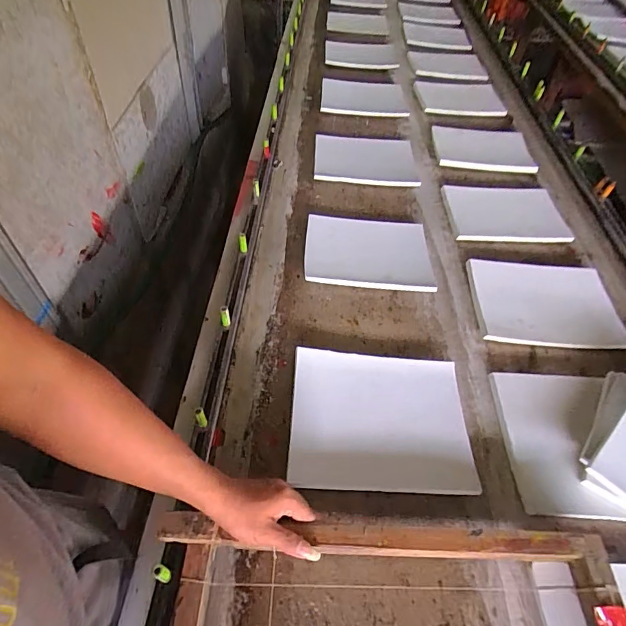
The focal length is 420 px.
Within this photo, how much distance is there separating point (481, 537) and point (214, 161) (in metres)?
1.48

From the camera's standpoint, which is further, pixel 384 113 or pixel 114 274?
pixel 384 113

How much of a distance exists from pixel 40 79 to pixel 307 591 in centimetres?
84.9

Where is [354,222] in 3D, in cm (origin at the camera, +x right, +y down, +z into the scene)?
(9.2, -20.2, 93.6)

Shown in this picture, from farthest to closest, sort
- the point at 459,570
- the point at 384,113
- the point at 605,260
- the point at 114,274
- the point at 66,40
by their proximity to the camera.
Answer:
the point at 384,113, the point at 114,274, the point at 605,260, the point at 66,40, the point at 459,570

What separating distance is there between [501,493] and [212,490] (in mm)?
404

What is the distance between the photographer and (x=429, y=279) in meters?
0.83

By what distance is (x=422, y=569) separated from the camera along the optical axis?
20.73 inches

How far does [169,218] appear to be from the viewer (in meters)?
1.24

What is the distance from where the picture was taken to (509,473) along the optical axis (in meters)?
0.61

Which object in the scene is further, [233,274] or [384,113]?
[384,113]

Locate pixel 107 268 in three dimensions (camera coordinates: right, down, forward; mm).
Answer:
(-470, -103, 965)

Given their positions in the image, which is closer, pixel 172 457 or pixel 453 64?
pixel 172 457

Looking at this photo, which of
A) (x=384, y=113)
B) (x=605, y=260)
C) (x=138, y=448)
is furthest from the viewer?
(x=384, y=113)

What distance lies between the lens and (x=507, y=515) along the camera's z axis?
1.892 feet

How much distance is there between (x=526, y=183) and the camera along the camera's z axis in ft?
3.46

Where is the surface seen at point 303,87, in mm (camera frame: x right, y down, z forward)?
(-30, -683, 1274)

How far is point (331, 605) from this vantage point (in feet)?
1.66

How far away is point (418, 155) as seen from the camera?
1.11 metres

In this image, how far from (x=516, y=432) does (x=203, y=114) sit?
139.0 cm

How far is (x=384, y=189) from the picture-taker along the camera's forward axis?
1.01m

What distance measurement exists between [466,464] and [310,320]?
0.35 metres

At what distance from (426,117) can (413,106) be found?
5.4cm
